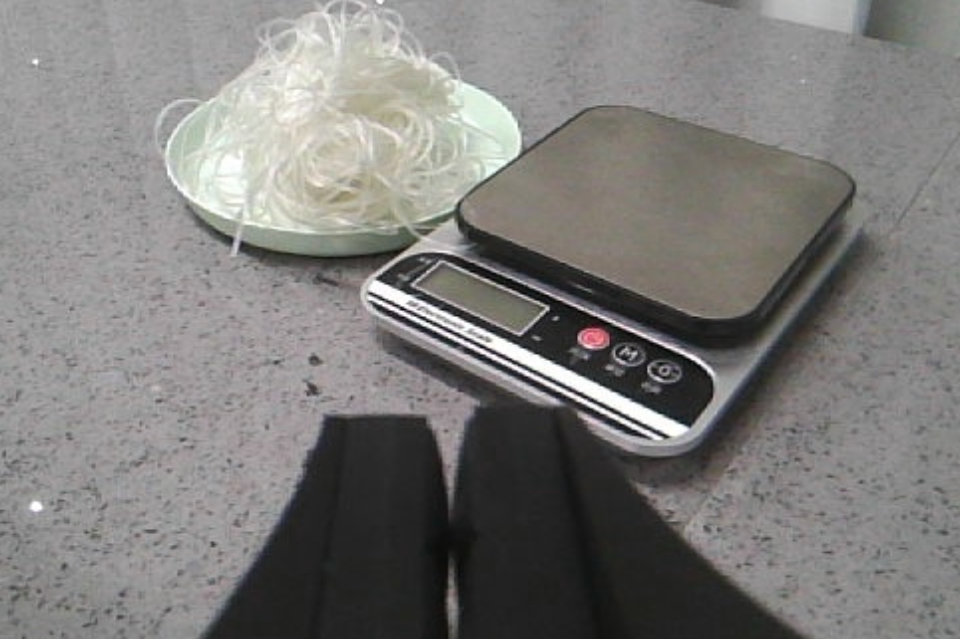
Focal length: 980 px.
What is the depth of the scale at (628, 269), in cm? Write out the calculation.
Actual size ≈ 14.2 cm
Edges: (483, 183), (783, 336)
Apparent size = sqrt((783 - 483)^2 + (336 - 183)^2) = 337 px
Distance from the camera = focal length * actual size / apparent size = 980 * 14.2 / 337 = 41.3 cm
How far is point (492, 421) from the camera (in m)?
0.11
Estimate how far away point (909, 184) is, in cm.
51.0
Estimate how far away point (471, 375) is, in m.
0.39
